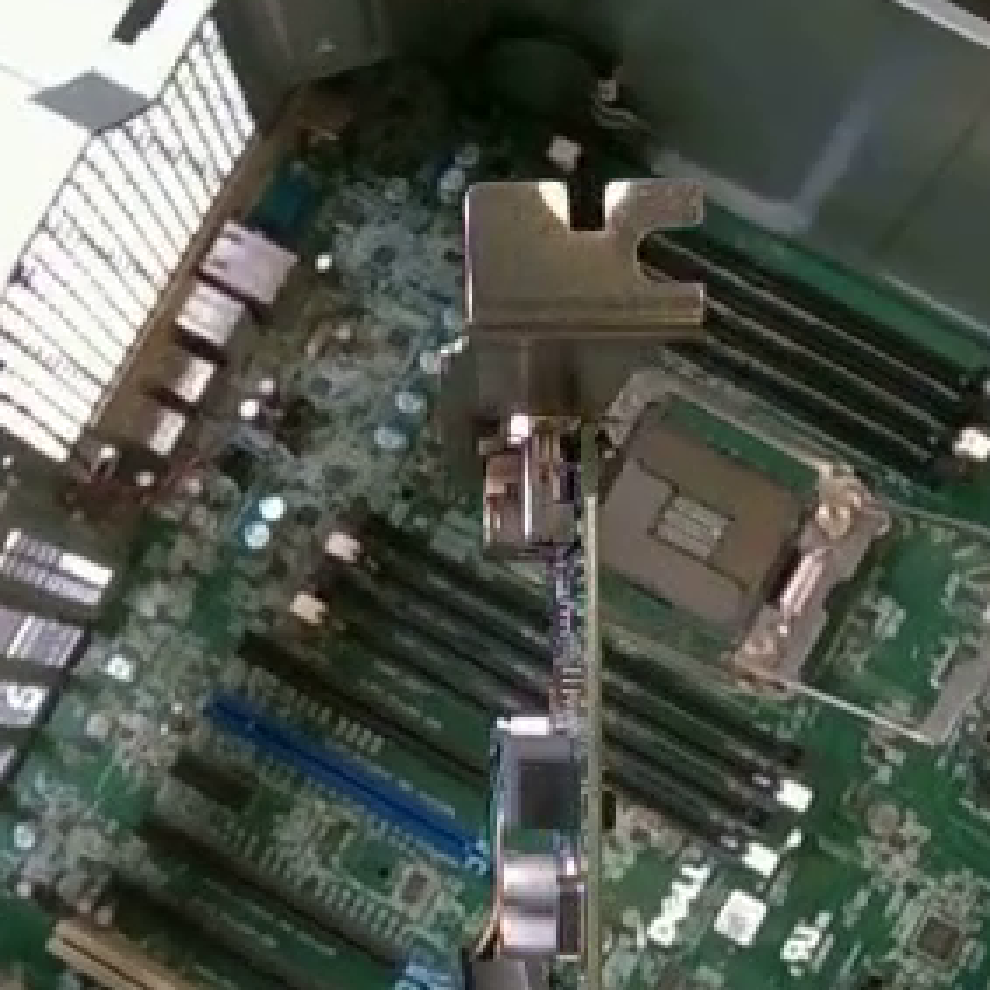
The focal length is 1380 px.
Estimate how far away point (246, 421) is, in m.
0.42
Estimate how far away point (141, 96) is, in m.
0.29
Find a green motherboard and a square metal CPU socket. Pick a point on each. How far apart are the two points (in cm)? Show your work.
Green motherboard: at (243, 809), depth ≈ 41.0 cm
Square metal CPU socket: at (701, 522), depth ≈ 41.0 cm
Difference in the image plane ≈ 16.1 cm
Depth difference = 41.0 - 41.0 = 0.0 cm
Straight-line distance = √(difference in the image plane² + depth difference²) = √(16.1² + 0.0²) = 16.1 cm
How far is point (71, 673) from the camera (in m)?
0.42
